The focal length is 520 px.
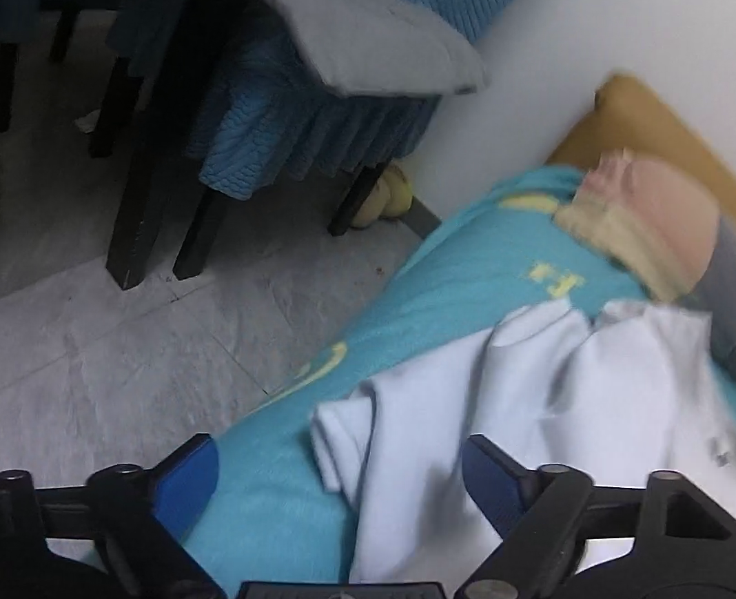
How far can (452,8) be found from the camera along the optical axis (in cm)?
70.5

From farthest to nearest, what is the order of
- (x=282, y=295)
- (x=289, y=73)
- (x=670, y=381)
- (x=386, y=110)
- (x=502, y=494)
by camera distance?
(x=282, y=295) → (x=386, y=110) → (x=289, y=73) → (x=670, y=381) → (x=502, y=494)

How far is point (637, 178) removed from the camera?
500 mm

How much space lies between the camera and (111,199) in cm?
72.8

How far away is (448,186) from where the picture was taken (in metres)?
1.040

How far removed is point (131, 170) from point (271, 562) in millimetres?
542

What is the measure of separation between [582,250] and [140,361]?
508 millimetres

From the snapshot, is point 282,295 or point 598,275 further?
point 282,295

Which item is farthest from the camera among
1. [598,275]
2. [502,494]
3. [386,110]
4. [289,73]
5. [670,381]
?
[386,110]

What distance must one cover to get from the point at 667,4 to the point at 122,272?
1.009m

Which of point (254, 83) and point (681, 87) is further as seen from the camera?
point (681, 87)

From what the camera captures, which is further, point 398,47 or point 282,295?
point 282,295

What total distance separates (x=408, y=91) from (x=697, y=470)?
19.20 inches

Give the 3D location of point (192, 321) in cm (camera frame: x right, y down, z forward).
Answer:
(-23.7, 2.8, 66.9)

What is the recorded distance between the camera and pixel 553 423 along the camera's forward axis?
0.690ft

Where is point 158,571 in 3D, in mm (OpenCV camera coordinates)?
(-30, 39, 62)

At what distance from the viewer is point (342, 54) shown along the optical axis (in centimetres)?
47.1

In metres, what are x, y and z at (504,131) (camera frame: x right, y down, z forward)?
(0.268, -0.327, 0.945)

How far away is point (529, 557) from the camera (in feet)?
0.224

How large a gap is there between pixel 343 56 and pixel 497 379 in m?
0.385

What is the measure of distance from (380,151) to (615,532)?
745 millimetres

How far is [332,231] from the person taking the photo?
3.148 feet

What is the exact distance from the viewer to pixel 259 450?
0.183 metres
